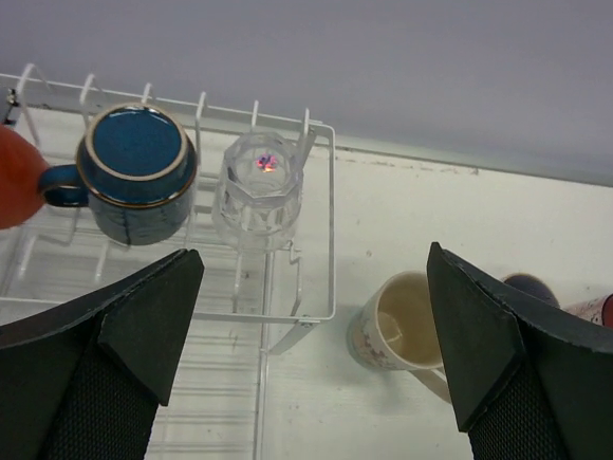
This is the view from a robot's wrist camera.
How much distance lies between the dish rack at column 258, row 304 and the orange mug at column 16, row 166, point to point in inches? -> Around 12.1 inches.
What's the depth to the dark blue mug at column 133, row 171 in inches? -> Around 8.3 inches.
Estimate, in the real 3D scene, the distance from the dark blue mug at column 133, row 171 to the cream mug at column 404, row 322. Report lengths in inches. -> Around 13.2 inches.
